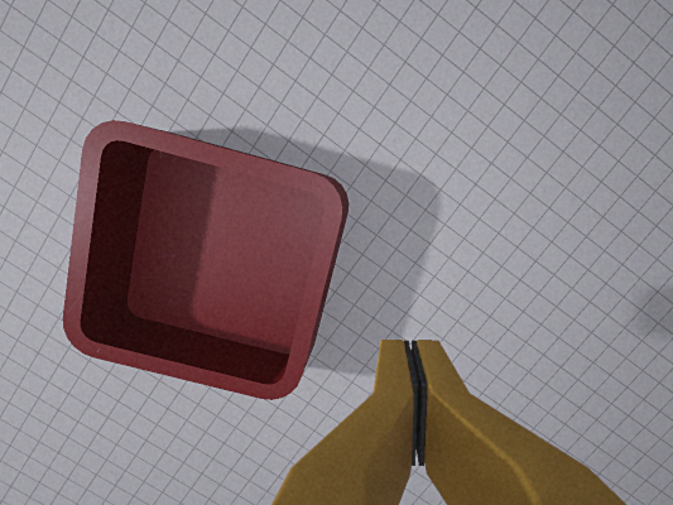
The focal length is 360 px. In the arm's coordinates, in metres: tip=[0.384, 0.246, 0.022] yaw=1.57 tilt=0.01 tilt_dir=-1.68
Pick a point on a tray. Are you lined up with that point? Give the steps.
Tray: at (200, 259)
Where the gripper would land: (395, 289)
Error right in the picture ≈ -0.092 m
Error up in the picture ≈ 0.015 m
Picture right, in the arm's axes = (cos(yaw), sin(yaw)) = (cos(1.57), sin(1.57)) = (0.001, 1.000)
Picture up, in the arm's axes = (-sin(yaw), cos(yaw)) = (-1.000, 0.001)
Move = error right · picture right + error up · picture up = -0.092 · (0.001, 1.000) + 0.015 · (-1.000, 0.001) = (-0.015, -0.092) m
Target = tip + move = (0.384, 0.246) + (-0.015, -0.092) = (0.369, 0.154) m
Distance to move = √((-0.015)² + (-0.092)²) = 0.093 m
Lined up (within 0.02 m)? 0.093 ≥ 0.02, so no
